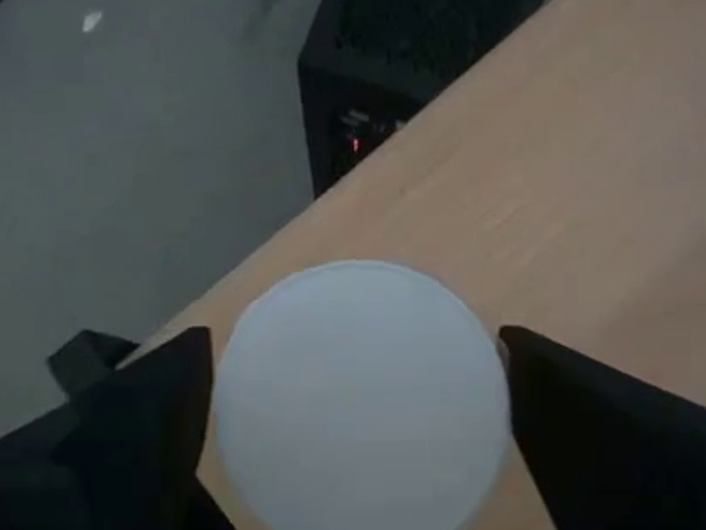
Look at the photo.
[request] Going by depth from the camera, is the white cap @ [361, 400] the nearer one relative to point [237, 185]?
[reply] yes
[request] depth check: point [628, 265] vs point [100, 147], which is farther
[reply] point [100, 147]
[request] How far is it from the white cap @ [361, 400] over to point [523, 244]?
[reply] 89 mm
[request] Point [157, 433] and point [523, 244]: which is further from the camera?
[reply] point [523, 244]
